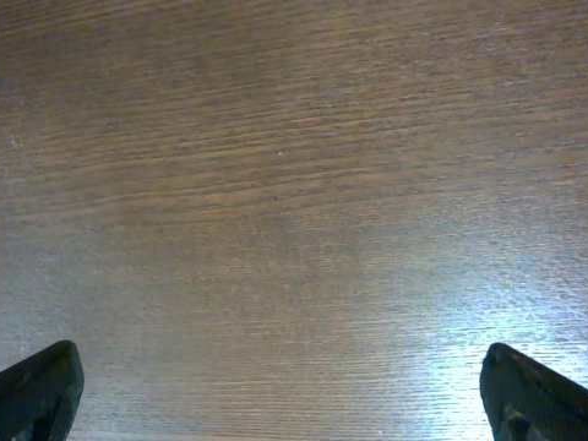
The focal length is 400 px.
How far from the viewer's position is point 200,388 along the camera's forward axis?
0.772ft

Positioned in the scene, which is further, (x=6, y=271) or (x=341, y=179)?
(x=6, y=271)

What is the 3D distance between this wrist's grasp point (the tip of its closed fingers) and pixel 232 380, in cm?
15.3

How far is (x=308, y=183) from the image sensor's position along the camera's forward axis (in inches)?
7.92

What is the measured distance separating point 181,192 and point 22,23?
0.12 meters

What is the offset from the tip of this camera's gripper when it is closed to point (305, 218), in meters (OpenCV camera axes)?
(0.010, -0.035, 0.111)

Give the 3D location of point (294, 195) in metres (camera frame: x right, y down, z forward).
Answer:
(0.000, -0.013, 0.203)

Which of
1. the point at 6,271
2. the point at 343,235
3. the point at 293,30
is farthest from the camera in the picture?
the point at 6,271

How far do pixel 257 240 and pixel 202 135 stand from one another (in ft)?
0.20

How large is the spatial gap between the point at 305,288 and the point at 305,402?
0.233ft

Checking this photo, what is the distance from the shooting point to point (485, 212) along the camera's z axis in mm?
197

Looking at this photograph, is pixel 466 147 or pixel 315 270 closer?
pixel 466 147

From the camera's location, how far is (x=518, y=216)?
0.20 metres

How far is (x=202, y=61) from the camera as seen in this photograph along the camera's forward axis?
0.630ft

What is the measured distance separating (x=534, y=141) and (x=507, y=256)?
0.06 meters

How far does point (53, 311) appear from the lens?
23.3cm

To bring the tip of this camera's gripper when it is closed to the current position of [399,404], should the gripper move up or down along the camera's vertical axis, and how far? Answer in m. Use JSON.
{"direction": "down", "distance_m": 0.069}

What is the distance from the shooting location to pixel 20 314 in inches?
9.27

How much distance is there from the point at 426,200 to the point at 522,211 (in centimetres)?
4.5

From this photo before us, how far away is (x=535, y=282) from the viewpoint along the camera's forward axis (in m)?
0.20

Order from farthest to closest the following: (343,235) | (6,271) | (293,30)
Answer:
(6,271) → (343,235) → (293,30)

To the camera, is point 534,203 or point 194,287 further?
point 194,287

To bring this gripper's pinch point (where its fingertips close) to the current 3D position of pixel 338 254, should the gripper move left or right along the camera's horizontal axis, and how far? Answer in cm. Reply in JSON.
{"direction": "right", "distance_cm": 2.7}

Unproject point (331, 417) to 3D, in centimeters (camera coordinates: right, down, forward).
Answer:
(2.2, 11.4, 23.1)

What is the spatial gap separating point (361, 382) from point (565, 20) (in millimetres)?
201

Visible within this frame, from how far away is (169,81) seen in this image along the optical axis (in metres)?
0.20

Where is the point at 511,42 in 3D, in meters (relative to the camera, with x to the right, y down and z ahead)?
(0.096, -0.079, 0.179)
